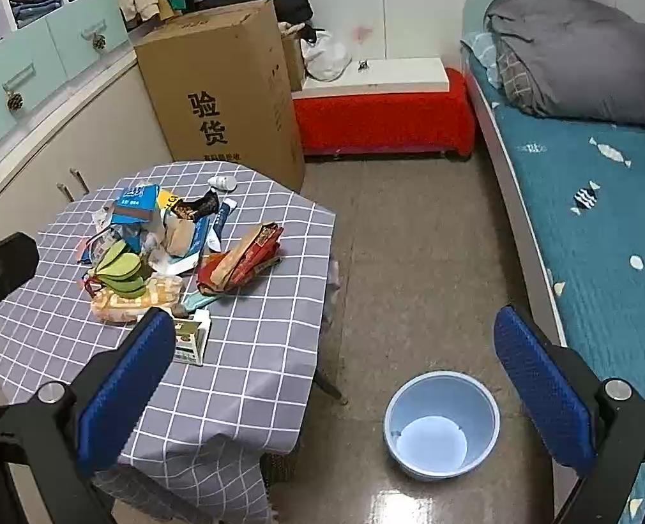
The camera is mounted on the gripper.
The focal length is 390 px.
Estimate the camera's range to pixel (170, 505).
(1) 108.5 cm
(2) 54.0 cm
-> (2) 54.0 cm
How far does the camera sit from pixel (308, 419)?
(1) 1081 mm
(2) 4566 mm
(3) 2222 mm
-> (1) 1081 mm
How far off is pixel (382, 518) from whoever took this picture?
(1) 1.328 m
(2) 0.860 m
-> (2) 0.860 m
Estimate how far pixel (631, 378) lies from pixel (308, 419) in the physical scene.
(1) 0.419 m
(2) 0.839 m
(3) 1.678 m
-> (2) 0.839 m
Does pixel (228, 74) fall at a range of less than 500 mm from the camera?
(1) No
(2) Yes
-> (1) No
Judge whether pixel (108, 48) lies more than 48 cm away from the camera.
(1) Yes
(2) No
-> (1) Yes
